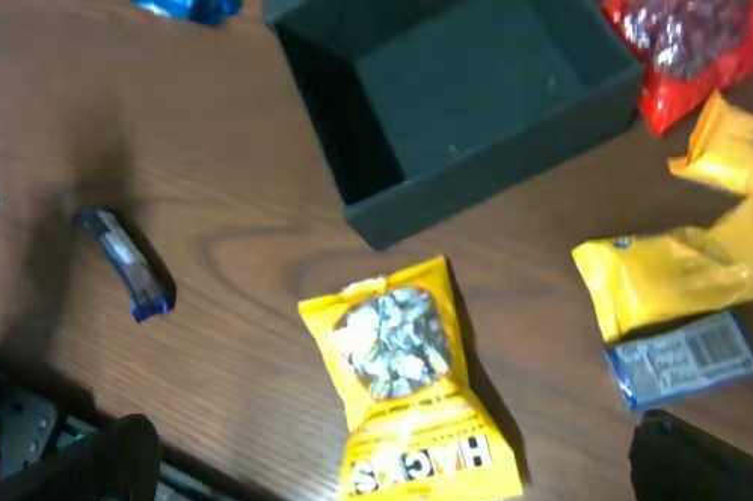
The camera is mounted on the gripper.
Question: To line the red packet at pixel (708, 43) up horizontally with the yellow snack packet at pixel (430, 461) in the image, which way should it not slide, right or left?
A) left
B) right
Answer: B

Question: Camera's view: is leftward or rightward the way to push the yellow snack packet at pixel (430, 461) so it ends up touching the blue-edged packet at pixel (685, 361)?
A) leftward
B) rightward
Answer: B

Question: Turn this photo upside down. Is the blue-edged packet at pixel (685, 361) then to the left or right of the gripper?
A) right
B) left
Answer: B

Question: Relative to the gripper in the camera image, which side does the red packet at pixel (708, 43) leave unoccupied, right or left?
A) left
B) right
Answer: A

